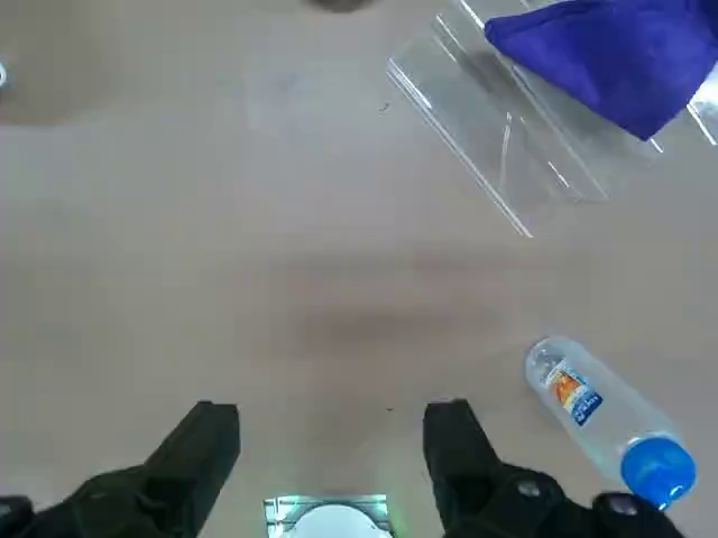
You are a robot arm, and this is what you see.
1. Which has the larger depth value, the bottle located at (595, 421) or pixel (102, 165)?
a) the bottle located at (595, 421)
b) pixel (102, 165)
b)
2. Tell me if pixel (459, 221) is nearer to the camera than 30 cm.
a) No
b) Yes
a)
3. Give me the direct distance from the bottle located at (595, 421) to pixel (368, 480).
a) 4.3 cm
b) 36.7 cm
c) 8.9 cm
d) 18.0 cm
b)
4. In this picture, how far from the camera is pixel (508, 204)?
a) 14.8 cm
b) 29.3 cm
c) 58.0 cm
c)
5. What's the z-distance of pixel (473, 36) from the camera?
a) 53.3 cm
b) 80.0 cm
a)
6. What's the straight distance from pixel (473, 36) over to pixel (205, 43)?
a) 23.5 cm
b) 33.3 cm
b)
7. i need the depth for pixel (368, 480)
a) 68.1 cm
b) 157.1 cm
c) 44.9 cm
d) 103.5 cm
a)
8. Could you check which is nearer to the camera, pixel (301, 517) or pixel (205, 43)?
a) pixel (205, 43)
b) pixel (301, 517)
a)
